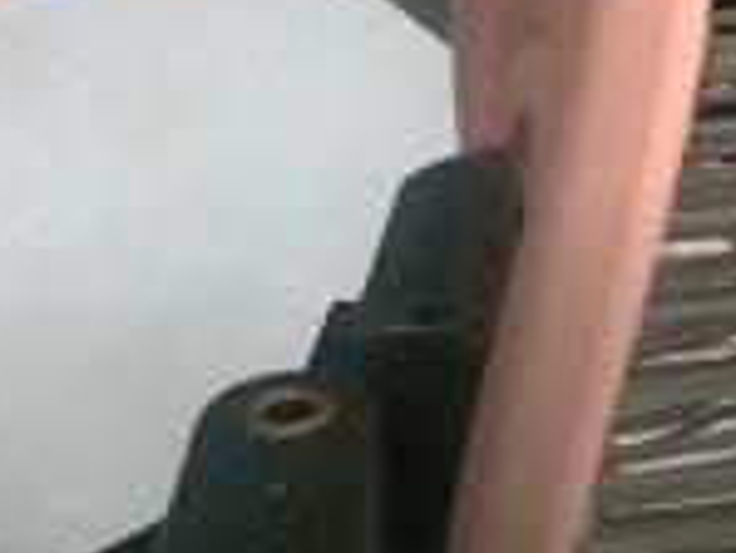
depth reading for pixel x=22, y=209 = 38 centimetres
depth of pixel x=456, y=348 = 8 centimetres
distance from camera to pixel x=402, y=76 = 48 centimetres
